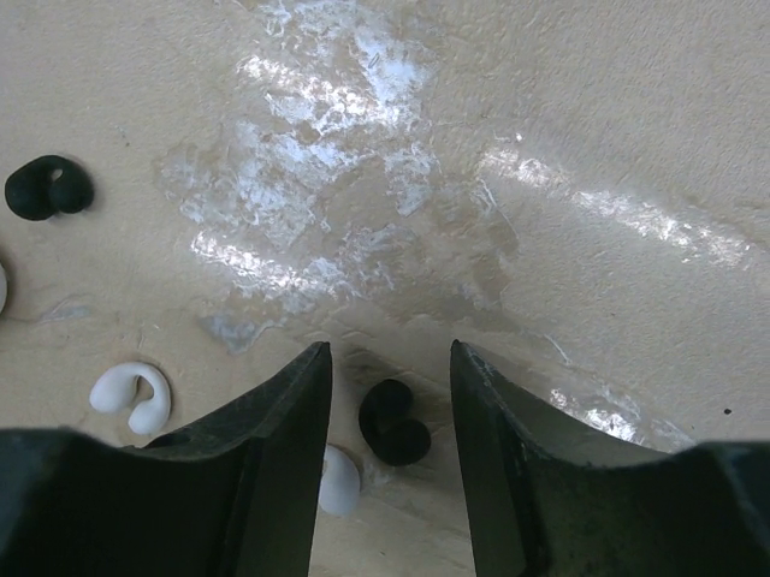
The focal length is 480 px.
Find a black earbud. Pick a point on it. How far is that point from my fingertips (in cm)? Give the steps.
Where the fingertips would meet: pixel (390, 352), depth: about 14.9 cm
Black earbud: pixel (400, 441), depth: about 15.4 cm
Forward = object depth - fingertip depth = 15.4 - 14.9 = 0.5 cm
Right of the fingertips: about 0.3 cm
Down from the fingertips: about 3.0 cm
Straight-line distance = sqrt(forward^2 + right^2 + down^2) = sqrt(0.5^2 + 0.3^2 + 3.0^2) = 3.1 cm
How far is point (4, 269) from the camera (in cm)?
18.2
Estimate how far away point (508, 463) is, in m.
0.08
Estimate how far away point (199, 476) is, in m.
0.05
